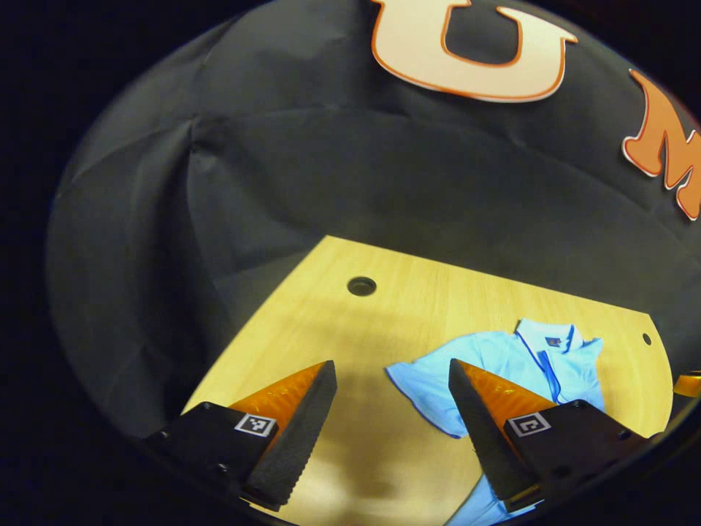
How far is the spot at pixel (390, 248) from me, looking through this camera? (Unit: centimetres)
53.4
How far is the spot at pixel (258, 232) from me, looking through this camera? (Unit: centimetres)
48.2
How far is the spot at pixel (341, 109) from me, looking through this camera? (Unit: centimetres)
33.7
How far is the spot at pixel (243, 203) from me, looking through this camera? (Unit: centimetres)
43.4
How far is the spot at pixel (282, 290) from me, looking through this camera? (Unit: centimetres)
43.5
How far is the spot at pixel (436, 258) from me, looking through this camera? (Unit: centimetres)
50.1
